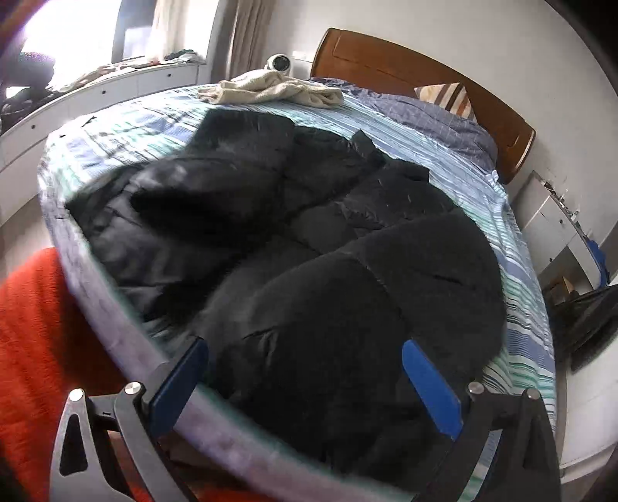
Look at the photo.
Let me know the depth of point [337, 86]. In inches, please.
52.7
the camera and point [470, 227] more than 5 inches apart?
yes
what is distance of point [172, 270] to the camera
In inches, please.
6.1
Which is the more distant of point [405, 435] and point [366, 130]?
point [366, 130]
please estimate depth for point [141, 156]
In inches, please.
11.6
What's the depth to point [155, 158]? In inches, please.
11.8
